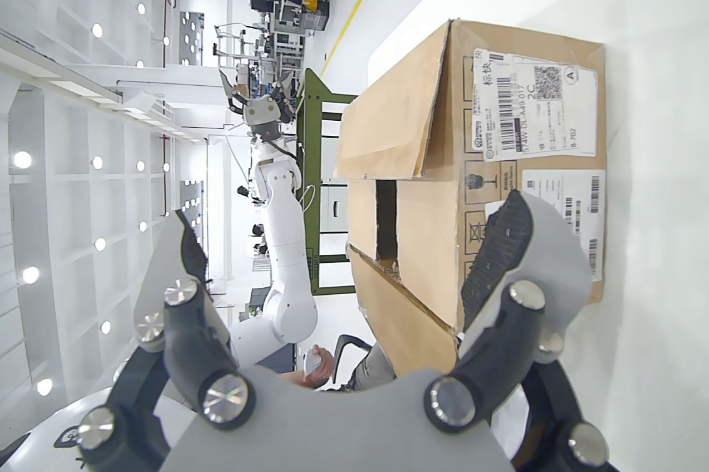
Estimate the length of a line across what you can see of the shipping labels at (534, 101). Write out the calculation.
Physical size: about 7.9 cm
Endpoints: (533, 157), (536, 58)
Size in pixels = sqrt((536 - 533)^2 + (157 - 58)^2) = 99 px
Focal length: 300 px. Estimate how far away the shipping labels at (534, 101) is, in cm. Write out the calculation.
Distance from the camera = focal length * physical size / size in pixels = 300 * 7.9 / 99 = 23.9 cm
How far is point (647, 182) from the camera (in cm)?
22.4
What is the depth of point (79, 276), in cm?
461.7
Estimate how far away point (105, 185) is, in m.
5.309
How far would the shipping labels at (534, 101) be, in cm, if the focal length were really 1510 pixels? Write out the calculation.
Distance from the camera = focal length * physical size / size in pixels = 1510 * 7.9 / 99 = 120.5 cm
